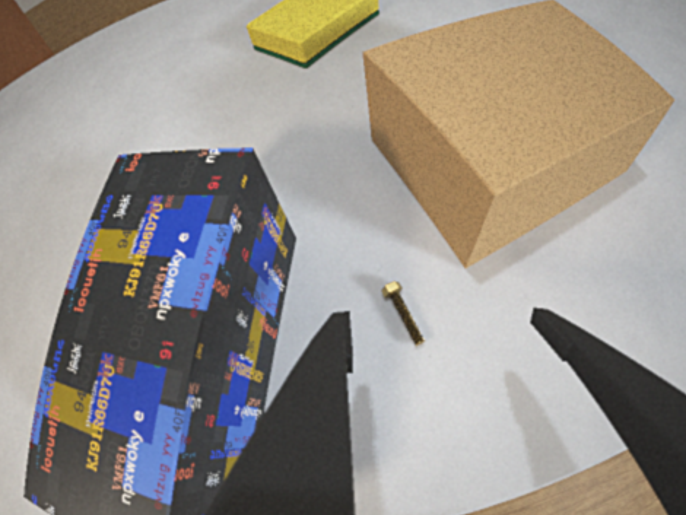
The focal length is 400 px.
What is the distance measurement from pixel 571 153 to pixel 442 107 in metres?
0.060

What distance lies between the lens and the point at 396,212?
23.0 centimetres

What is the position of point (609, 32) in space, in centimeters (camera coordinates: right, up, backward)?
(26.7, 22.8, -29.0)

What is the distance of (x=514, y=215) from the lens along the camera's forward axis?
0.175 metres

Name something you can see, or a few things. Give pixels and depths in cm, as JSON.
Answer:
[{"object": "sponge", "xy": [313, 21], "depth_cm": 27.9}, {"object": "box", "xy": [161, 349], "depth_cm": 12.3}, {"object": "bolt", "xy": [403, 311], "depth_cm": 19.7}]

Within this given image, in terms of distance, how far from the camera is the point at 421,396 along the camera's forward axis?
0.608 feet

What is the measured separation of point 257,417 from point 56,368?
98 mm

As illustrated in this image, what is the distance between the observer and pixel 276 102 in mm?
281

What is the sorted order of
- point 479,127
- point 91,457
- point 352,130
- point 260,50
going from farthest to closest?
1. point 260,50
2. point 352,130
3. point 479,127
4. point 91,457

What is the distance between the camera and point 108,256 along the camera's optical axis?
142mm

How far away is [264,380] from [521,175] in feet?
0.498

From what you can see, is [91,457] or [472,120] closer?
[91,457]

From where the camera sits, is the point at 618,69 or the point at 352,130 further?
the point at 352,130

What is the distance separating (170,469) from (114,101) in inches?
13.77

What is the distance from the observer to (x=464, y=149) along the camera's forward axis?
0.153m

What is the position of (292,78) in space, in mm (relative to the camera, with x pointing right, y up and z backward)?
(-40, 143, -292)

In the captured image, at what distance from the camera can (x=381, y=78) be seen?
0.184 metres

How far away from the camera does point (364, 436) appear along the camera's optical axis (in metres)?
0.180
